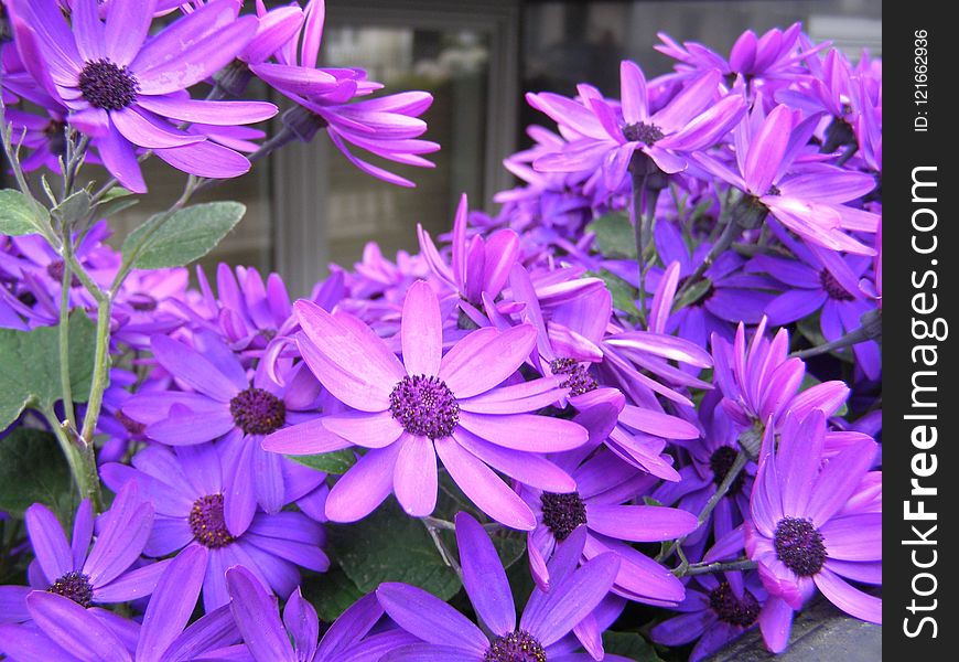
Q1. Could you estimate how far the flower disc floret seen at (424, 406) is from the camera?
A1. about 27.6 centimeters

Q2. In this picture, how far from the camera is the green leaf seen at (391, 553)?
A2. about 30.7 centimeters

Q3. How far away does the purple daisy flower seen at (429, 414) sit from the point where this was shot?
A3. about 27.5 centimeters

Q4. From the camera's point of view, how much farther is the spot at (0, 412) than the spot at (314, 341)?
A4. about 5.4 centimeters

